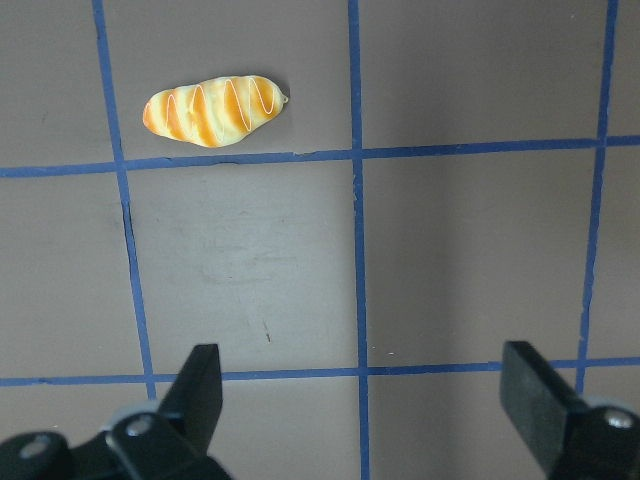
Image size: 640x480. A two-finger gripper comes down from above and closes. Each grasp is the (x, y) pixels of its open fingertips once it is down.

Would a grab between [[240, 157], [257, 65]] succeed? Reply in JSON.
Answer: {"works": true}

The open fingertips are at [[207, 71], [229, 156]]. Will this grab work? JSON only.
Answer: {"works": true}

